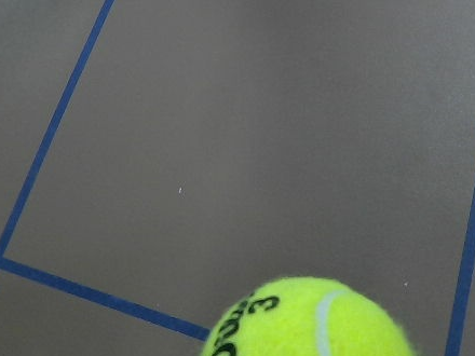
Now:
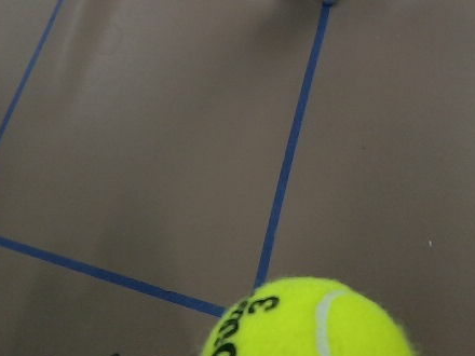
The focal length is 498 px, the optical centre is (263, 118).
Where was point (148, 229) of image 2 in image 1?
out of view
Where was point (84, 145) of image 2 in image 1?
out of view
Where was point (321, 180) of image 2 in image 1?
[92, 125]
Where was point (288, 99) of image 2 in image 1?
[76, 41]
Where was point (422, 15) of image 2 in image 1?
out of view
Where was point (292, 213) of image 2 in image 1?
[57, 156]
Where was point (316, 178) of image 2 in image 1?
[88, 122]
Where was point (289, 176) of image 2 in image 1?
[62, 119]
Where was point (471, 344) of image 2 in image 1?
[199, 289]
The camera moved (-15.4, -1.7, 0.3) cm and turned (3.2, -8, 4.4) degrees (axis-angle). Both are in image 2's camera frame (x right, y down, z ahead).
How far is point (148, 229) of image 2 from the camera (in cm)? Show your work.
In image 1: out of view, so can't triangulate
Estimated depth ≈ 53.7 cm
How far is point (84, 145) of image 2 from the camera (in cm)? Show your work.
In image 1: out of view, so can't triangulate
Estimated depth ≈ 60.7 cm
